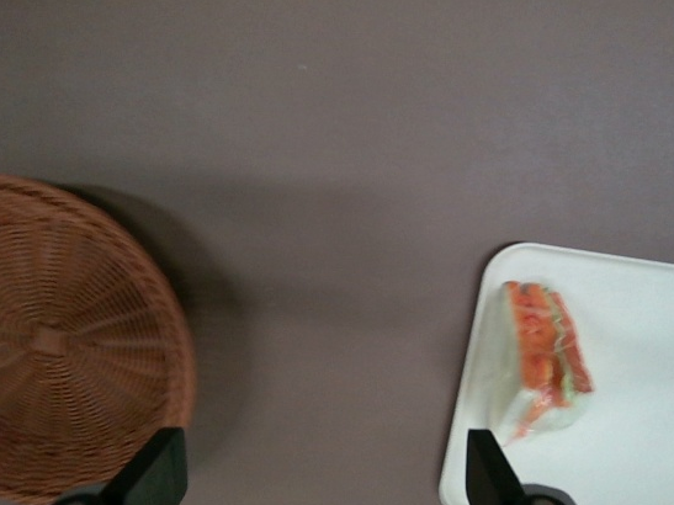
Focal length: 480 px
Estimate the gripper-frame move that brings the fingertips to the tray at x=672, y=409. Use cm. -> The fingertips will meet the tray at x=672, y=409 after a gripper-frame move of 28.1 cm right, 10.1 cm down and 23.5 cm forward.
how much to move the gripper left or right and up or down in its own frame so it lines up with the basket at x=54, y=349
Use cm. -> The gripper should go 26.8 cm left and 5.4 cm down.
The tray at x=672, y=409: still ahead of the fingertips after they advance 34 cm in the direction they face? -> no
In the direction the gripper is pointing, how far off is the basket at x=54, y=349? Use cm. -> Looks like 26.2 cm.
